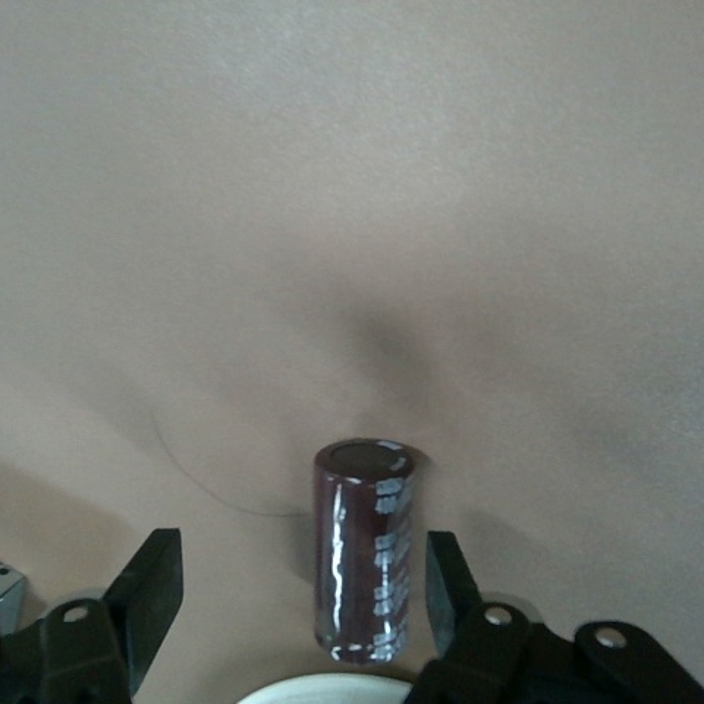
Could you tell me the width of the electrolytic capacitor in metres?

Something like 0.03 m.

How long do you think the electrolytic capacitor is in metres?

I'd guess 0.06 m.

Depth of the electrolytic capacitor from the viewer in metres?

It's roughly 0.16 m from the lens.

